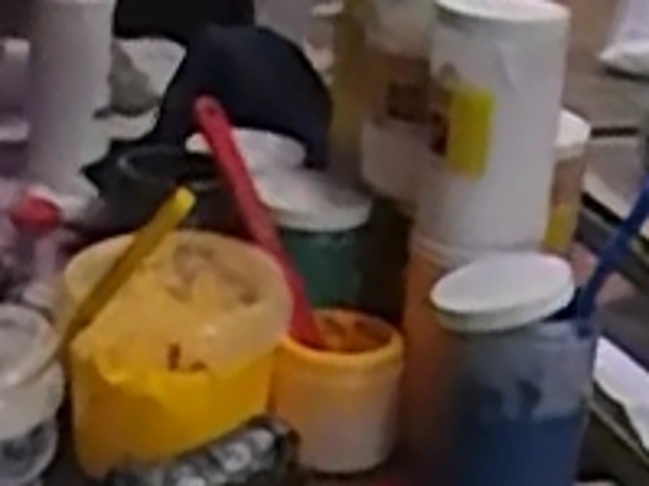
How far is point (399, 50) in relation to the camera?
131.3cm

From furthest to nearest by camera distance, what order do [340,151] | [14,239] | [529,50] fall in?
[14,239], [340,151], [529,50]

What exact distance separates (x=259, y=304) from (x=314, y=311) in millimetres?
50

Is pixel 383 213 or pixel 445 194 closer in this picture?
pixel 445 194

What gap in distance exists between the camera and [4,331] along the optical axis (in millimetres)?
1264

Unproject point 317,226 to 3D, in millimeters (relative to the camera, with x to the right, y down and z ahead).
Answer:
(-5, -12, 1322)

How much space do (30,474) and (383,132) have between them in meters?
0.378

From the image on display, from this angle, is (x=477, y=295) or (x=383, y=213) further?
(x=383, y=213)

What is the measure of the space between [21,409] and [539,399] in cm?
34.1

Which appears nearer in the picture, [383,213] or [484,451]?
[484,451]

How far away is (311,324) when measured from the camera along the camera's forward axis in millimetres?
1315

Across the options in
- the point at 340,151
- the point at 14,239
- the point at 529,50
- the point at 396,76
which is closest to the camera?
the point at 529,50

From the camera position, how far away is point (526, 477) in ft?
4.119

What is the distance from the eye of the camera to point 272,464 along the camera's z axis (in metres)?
1.226

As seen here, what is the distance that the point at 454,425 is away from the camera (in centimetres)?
127.8

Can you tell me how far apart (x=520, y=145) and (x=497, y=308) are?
0.116m

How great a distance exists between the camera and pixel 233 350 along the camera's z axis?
1.272 m

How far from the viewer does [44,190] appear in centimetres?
171.1

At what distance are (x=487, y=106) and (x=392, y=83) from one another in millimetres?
156

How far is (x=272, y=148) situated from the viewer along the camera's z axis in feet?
4.840

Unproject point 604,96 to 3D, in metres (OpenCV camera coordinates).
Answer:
(0.358, -0.187, 2.296)

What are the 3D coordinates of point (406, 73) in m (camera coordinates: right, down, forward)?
(0.059, -0.123, 1.311)

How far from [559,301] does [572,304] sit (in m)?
0.020
